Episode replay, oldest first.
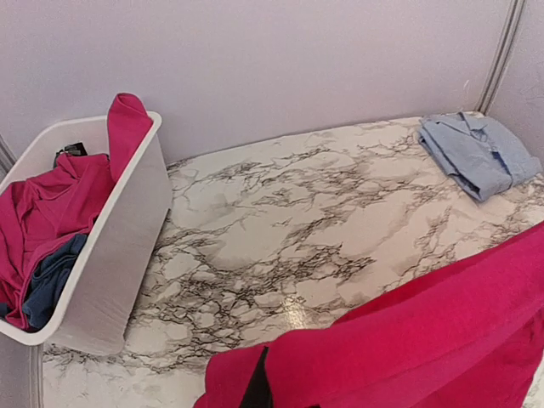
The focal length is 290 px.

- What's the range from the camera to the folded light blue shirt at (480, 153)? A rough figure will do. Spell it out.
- Fifty centimetres
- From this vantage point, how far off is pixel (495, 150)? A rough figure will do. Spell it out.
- Fifty centimetres
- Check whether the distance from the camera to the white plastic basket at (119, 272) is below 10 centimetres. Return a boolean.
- False
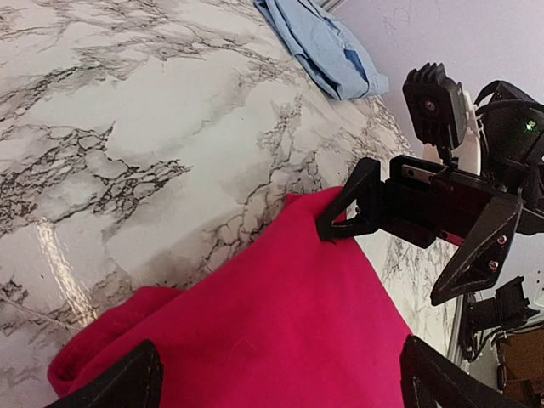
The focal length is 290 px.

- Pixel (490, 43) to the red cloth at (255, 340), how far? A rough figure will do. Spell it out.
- Seventy-one centimetres
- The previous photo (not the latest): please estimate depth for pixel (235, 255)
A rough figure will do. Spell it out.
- Forty-two centimetres
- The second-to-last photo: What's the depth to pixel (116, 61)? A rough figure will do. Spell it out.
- Thirty-seven centimetres
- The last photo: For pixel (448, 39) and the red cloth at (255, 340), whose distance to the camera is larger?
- Pixel (448, 39)
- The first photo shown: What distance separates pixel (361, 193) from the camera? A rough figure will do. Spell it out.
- Forty-nine centimetres
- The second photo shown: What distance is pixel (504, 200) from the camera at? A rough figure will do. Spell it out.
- Fourteen centimetres
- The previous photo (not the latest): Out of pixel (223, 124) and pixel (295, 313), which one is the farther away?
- Pixel (223, 124)
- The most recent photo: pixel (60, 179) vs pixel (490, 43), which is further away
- Pixel (490, 43)
